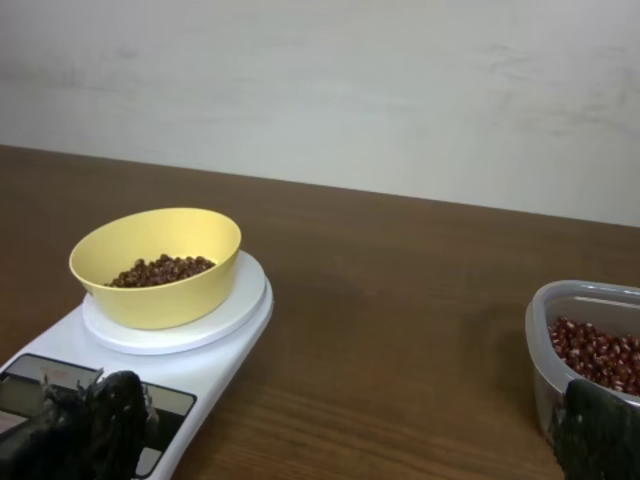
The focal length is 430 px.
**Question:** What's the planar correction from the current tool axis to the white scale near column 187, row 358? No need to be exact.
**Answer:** left: 12 cm, down: 13 cm

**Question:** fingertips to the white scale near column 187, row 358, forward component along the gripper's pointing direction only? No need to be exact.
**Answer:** 17 cm

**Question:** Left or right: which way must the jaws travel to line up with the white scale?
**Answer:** left

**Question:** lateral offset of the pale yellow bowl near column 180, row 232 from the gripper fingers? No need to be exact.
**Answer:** left: 16 cm

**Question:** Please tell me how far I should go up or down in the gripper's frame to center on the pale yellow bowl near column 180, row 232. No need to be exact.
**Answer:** down: 8 cm

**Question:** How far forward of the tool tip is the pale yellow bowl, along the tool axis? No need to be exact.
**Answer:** 27 cm

